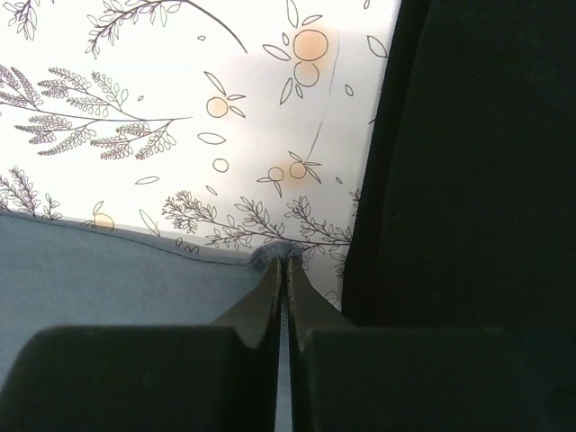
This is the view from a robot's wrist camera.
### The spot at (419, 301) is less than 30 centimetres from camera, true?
Yes

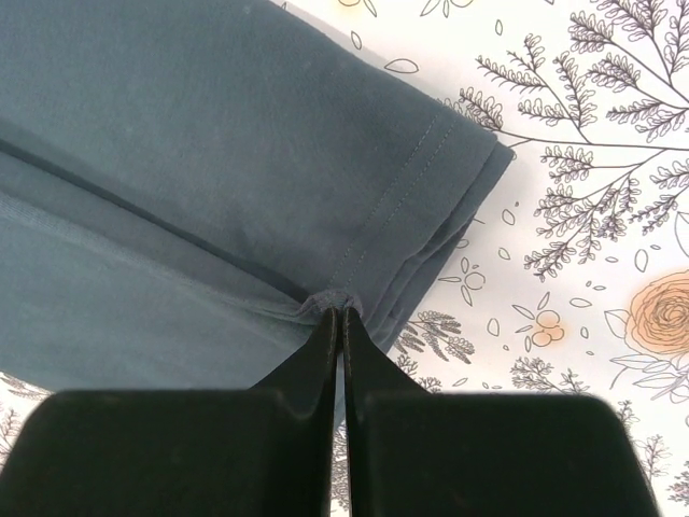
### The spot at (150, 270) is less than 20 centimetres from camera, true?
Yes

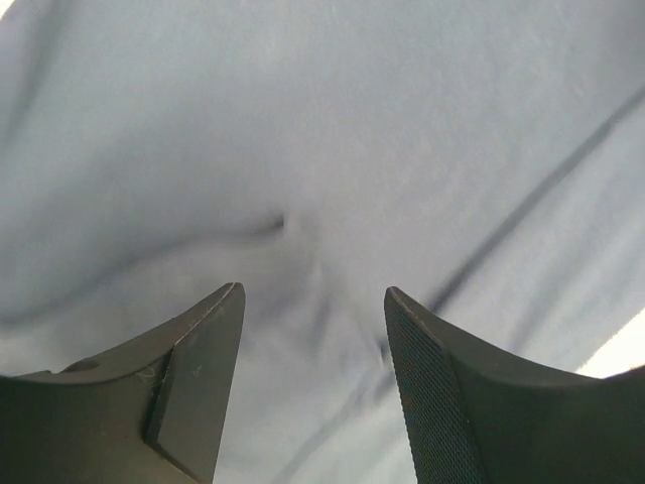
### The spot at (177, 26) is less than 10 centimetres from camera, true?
No

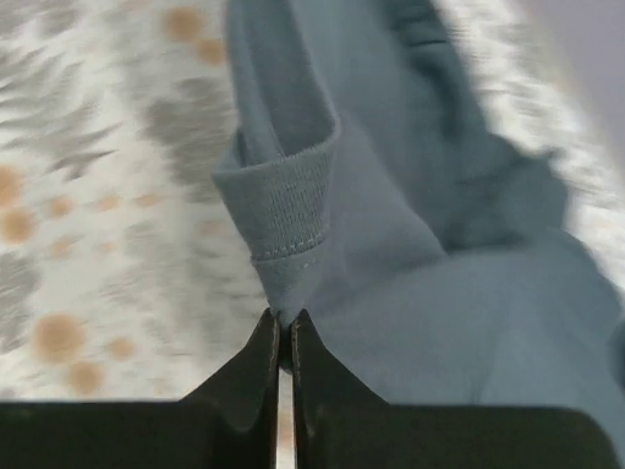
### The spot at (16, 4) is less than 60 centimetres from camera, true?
Yes

